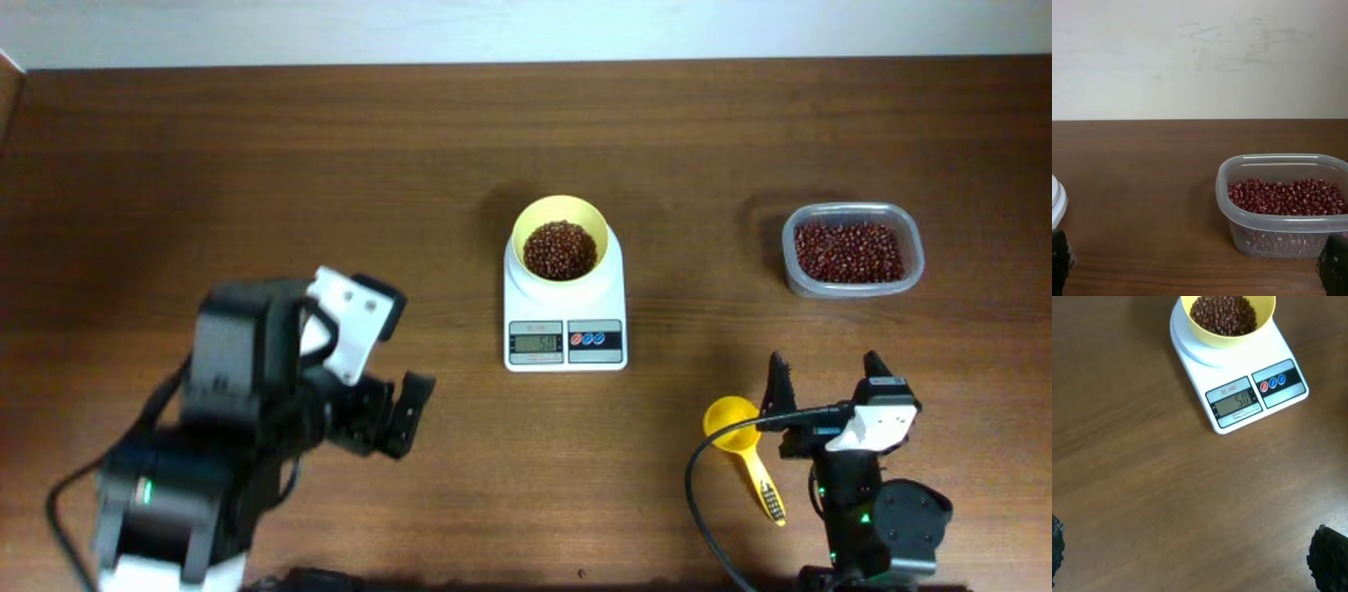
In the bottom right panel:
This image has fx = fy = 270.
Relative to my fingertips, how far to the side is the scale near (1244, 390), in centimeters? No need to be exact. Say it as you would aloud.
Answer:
right: seven centimetres
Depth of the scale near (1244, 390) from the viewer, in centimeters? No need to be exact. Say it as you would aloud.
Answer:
thirty-seven centimetres
